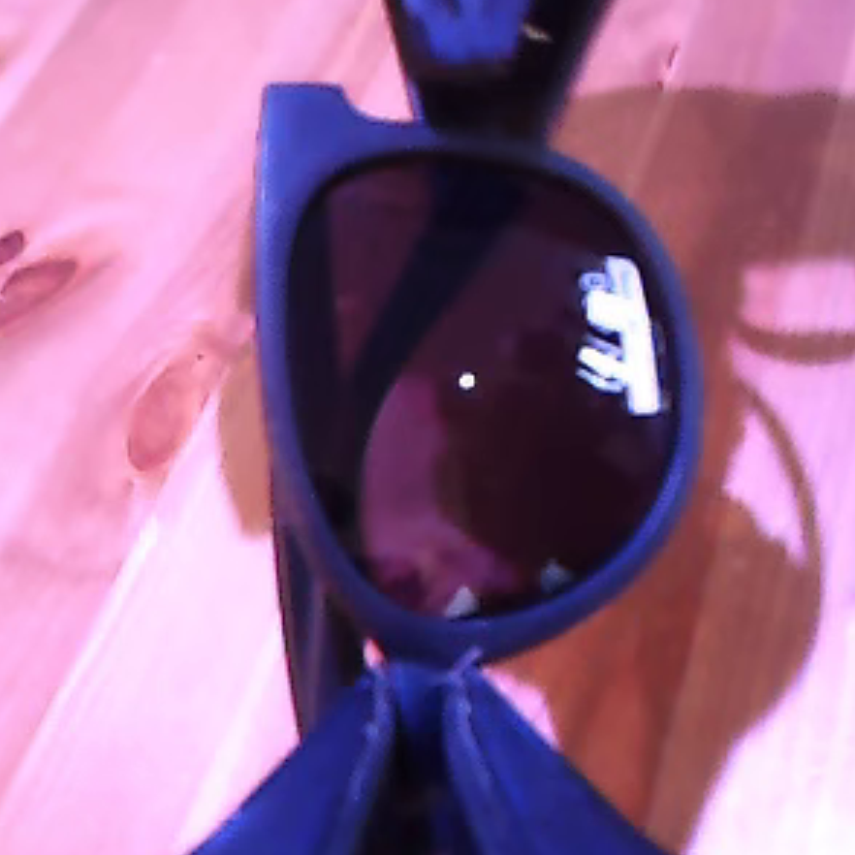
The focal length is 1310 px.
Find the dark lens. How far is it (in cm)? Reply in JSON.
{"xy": [472, 379], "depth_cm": 13.8}
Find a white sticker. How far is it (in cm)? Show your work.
Pixel: (623, 332)
Opposite edges: (604, 263), (621, 393)
Size in pixels = sqrt((621 - 604)**2 + (393 - 263)**2) = 131 px
Actual size ~ 1.5 cm
Distance from the camera = focal length * actual size / size in pixels = 1310 * 1.5 / 131 = 15.0 cm
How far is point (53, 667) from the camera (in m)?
0.311
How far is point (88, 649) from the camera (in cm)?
31.1
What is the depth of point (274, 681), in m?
0.289
